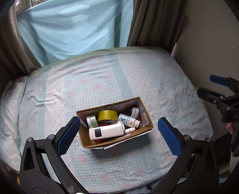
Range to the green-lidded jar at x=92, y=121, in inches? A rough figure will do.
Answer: 16 inches
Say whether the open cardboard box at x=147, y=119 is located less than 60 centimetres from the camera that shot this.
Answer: yes
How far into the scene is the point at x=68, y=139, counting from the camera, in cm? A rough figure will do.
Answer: 8 centimetres
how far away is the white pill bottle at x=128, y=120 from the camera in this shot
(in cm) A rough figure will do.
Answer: 44 centimetres
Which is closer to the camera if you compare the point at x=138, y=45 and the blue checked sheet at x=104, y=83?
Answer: the blue checked sheet at x=104, y=83
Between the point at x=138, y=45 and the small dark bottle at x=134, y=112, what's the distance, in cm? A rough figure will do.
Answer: 76 centimetres
